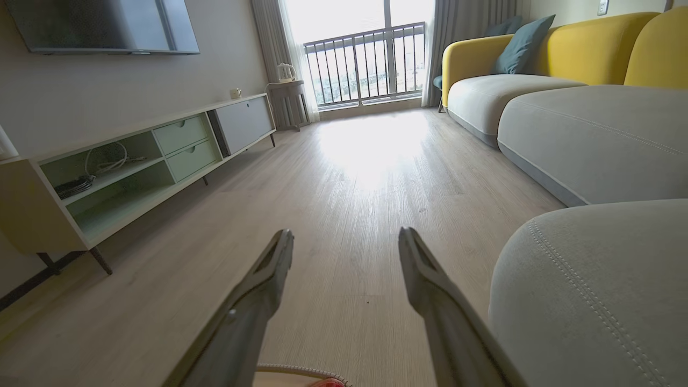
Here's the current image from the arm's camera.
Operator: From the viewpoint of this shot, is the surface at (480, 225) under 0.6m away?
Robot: Nope.
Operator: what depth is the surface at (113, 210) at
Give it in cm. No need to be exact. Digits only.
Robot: 123
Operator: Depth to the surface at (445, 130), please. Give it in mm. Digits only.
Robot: 2237
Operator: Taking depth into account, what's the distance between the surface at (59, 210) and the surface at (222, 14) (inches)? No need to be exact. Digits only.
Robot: 98
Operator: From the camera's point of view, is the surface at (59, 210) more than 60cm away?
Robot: Yep.
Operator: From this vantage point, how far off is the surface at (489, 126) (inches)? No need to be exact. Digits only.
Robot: 63
